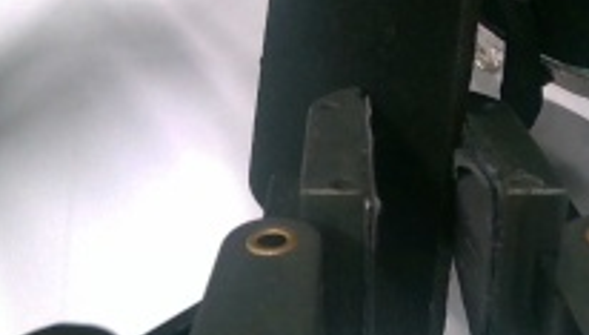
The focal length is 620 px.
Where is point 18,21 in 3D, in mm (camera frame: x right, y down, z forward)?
(-142, -76, 329)

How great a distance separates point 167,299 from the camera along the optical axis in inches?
7.26

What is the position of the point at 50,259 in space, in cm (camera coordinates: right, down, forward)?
(-8.0, 2.9, 21.7)

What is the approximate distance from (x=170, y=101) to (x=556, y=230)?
186 millimetres

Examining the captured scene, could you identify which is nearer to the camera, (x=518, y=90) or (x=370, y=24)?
(x=370, y=24)

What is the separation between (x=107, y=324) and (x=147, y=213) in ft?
0.118

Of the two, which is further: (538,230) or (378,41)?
(378,41)

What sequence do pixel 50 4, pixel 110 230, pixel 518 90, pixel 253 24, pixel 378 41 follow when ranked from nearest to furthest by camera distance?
pixel 378 41
pixel 518 90
pixel 110 230
pixel 253 24
pixel 50 4

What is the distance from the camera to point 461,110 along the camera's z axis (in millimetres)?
81

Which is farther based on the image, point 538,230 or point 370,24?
point 370,24

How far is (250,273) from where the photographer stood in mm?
64

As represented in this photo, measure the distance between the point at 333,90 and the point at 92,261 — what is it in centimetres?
13.0

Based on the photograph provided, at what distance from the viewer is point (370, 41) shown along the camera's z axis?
0.303ft

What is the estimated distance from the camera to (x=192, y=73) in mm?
239

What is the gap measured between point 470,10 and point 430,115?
0.050 ft

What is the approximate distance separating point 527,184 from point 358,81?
0.116 feet

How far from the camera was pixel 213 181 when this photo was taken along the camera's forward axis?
20.2 centimetres

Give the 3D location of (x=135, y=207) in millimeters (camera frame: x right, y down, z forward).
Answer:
(-51, 13, 212)

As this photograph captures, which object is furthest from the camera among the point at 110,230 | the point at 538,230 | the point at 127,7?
the point at 127,7

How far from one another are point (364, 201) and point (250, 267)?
0.015 m

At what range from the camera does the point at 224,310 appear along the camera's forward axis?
0.197 ft

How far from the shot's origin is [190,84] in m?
0.236

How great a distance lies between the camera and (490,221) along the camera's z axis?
0.071m
